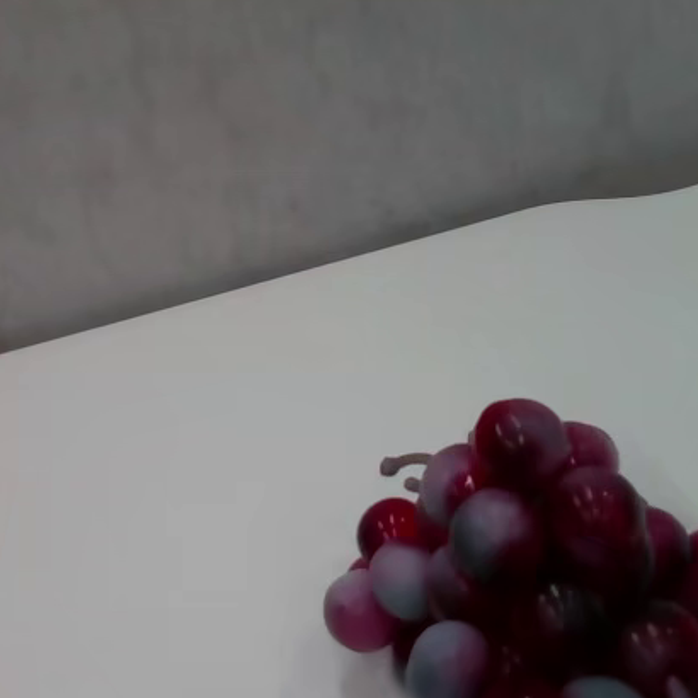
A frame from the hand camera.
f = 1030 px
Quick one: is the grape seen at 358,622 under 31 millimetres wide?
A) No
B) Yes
B
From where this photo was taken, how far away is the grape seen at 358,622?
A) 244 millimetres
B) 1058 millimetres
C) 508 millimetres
A
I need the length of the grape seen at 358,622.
18 millimetres.
